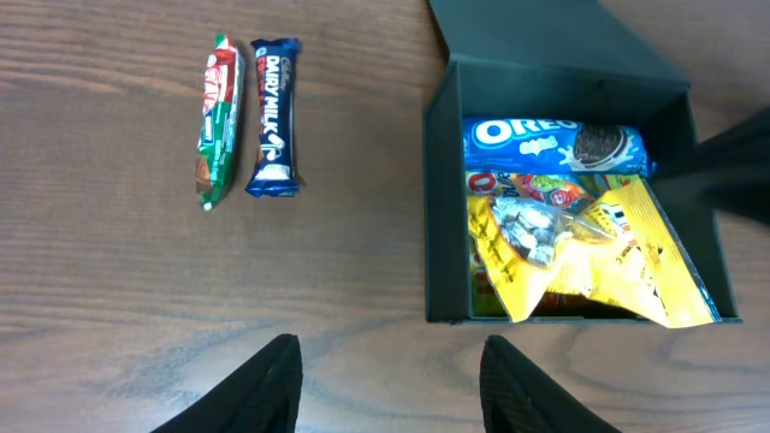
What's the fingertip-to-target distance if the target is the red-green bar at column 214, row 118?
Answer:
25.3 cm
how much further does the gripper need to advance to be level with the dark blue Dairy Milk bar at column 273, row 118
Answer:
22.7 cm
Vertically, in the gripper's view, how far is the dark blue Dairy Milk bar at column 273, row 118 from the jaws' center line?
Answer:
Up: 1.0 cm
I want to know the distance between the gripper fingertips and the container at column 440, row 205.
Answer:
19.6 cm
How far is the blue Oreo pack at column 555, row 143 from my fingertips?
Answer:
26.9 cm
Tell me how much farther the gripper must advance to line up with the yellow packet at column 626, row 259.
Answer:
15.9 cm
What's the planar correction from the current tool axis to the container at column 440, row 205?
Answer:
Right: 3.9 cm / down: 4.4 cm
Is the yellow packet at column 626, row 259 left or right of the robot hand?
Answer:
Right
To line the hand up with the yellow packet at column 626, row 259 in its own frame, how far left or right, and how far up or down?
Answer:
Right: 16.6 cm / down: 7.2 cm
